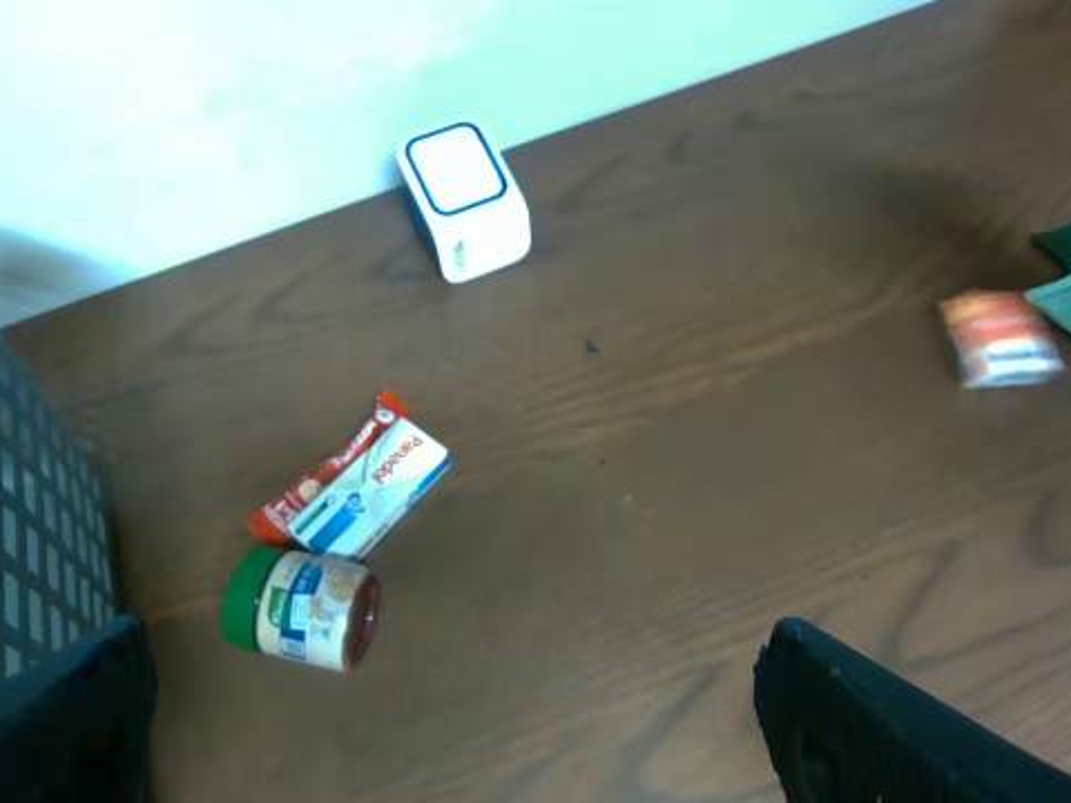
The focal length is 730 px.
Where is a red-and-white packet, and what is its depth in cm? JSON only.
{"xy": [273, 520], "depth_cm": 54.0}
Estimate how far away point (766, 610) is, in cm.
48.7
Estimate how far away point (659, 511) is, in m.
0.53
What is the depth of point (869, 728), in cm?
7.1
